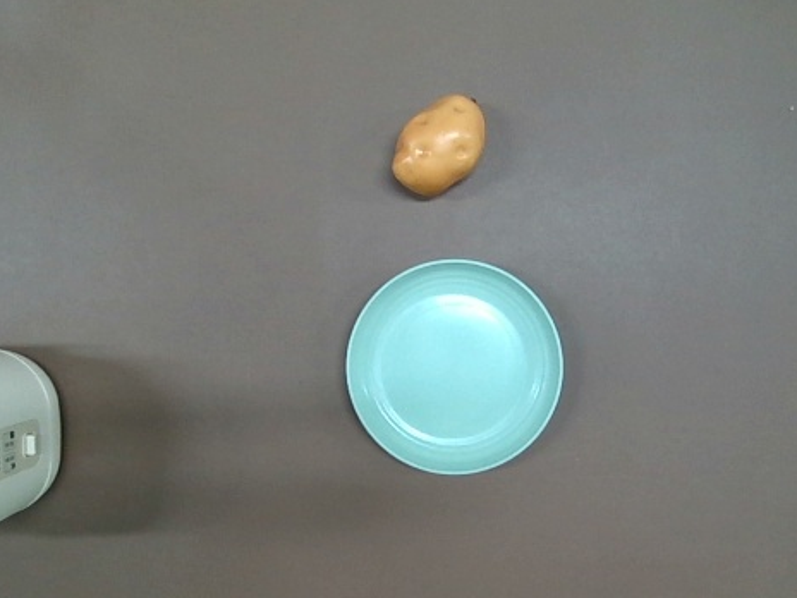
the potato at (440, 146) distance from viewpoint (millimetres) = 559
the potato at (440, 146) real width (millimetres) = 91
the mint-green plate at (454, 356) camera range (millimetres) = 626
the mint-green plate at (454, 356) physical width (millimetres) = 199
